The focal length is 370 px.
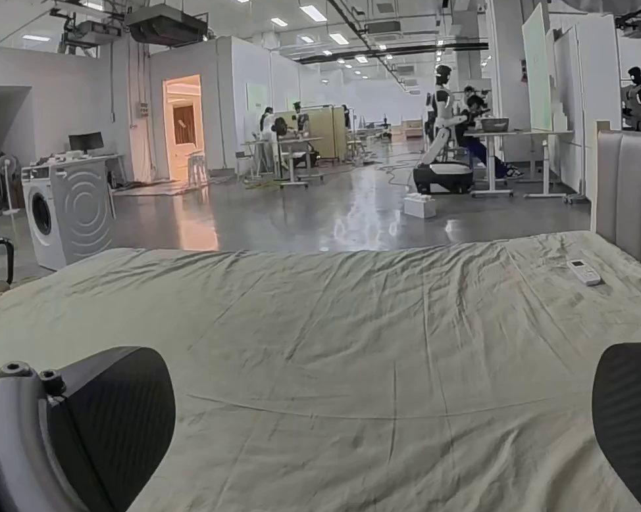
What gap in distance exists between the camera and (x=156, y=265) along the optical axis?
4.254ft

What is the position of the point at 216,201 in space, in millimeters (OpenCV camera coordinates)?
(-1553, -754, 5387)

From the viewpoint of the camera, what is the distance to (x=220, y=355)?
2.409ft

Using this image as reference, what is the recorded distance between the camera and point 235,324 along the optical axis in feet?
2.819

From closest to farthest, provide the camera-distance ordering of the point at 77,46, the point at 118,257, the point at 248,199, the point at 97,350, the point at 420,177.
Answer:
the point at 97,350 < the point at 118,257 < the point at 420,177 < the point at 248,199 < the point at 77,46

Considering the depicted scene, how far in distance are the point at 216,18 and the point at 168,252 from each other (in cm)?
785.5

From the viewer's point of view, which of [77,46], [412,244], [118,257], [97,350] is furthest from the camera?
[77,46]

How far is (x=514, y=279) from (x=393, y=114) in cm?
717.9

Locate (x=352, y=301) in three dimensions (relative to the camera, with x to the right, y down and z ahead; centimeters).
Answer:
(7.6, 11.2, 91.6)

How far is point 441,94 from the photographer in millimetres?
3842

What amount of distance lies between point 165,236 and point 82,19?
5.902 metres

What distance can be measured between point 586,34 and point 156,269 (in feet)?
11.615

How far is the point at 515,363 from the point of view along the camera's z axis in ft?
1.898

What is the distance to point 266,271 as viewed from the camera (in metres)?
1.175

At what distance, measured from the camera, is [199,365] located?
70.6 centimetres

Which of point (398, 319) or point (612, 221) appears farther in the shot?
point (612, 221)

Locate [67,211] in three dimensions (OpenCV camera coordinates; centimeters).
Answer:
(-195.3, -22.1, 247.8)

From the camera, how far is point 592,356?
528 mm

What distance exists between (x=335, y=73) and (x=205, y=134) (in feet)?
10.086

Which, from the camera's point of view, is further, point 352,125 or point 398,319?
point 352,125

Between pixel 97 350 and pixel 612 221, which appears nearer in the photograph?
pixel 97 350

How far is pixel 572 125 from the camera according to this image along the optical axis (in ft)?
10.014

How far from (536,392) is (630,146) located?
75.1cm
